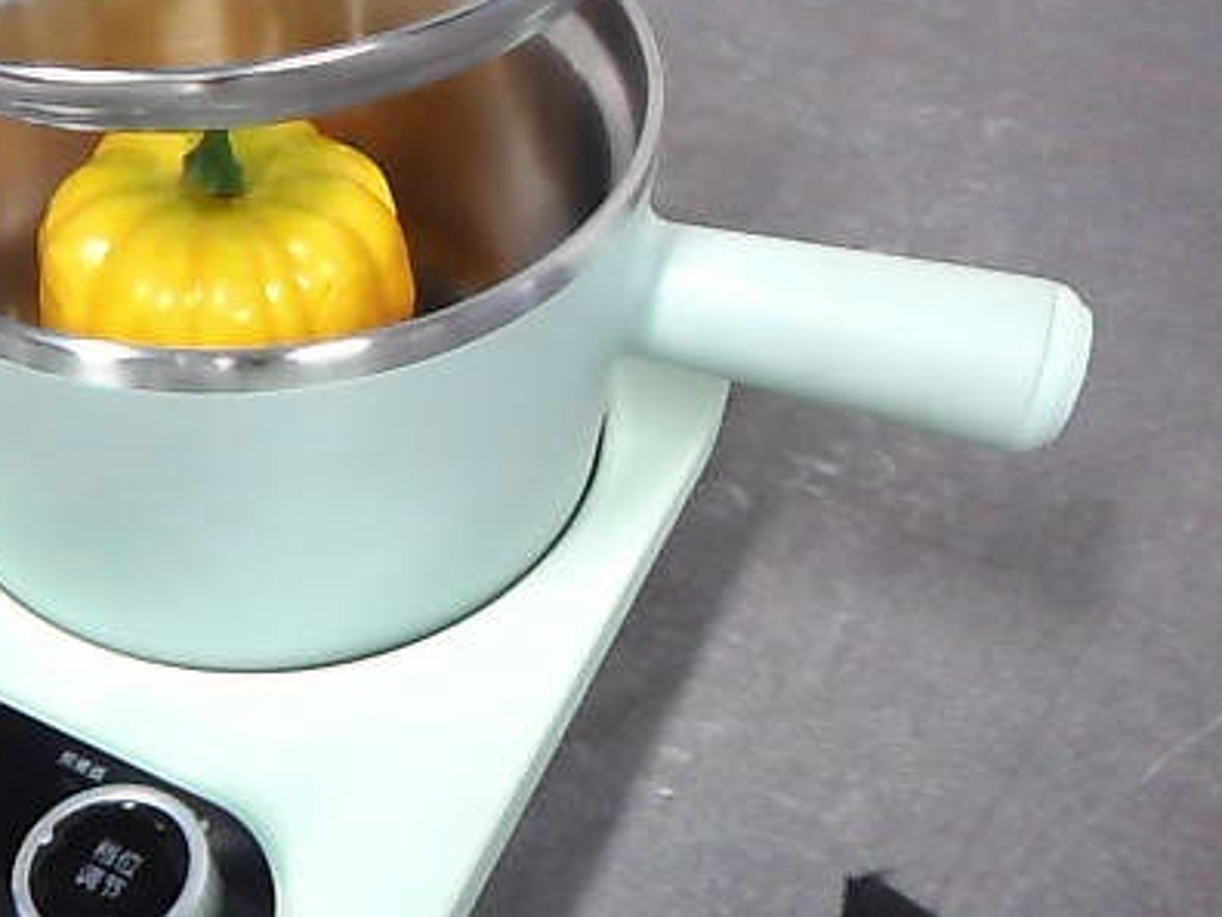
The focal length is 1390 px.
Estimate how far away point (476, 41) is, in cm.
23.9
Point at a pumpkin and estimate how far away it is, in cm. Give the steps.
Position in the image: (226, 236)
Edges: (37, 251), (403, 225)
Size in the image = √((403 − 37)² + (251 − 225)²) = 367 px
Physical size ≈ 7.7 cm
Depth = focal length × physical size ÷ size in the image = 1390 × 7.7 ÷ 367 = 29.2 cm
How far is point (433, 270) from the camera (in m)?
0.32
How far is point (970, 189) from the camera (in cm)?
46.6
